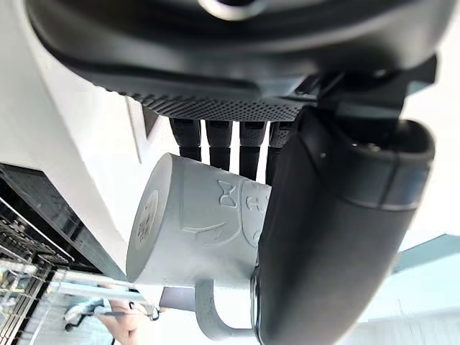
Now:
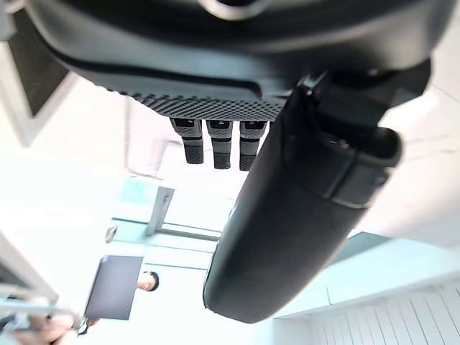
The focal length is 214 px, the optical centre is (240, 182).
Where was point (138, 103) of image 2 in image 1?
hidden
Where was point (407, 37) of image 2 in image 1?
on the gripper
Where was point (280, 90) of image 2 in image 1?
on the gripper
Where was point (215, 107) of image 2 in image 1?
on the gripper
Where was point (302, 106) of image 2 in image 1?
on the gripper
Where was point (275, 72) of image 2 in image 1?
on the gripper
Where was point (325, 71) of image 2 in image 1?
on the gripper
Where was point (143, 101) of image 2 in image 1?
on the gripper
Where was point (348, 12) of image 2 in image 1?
on the gripper
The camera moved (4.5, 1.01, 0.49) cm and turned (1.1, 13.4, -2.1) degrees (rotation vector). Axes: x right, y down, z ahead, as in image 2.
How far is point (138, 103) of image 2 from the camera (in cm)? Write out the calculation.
Same point in image 1: hidden, so can't triangulate
Estimated depth ≈ 71.7 cm
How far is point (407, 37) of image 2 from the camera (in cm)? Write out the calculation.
Same point in image 1: it moves with the camera, so can't triangulate
Estimated depth ≈ 3.7 cm
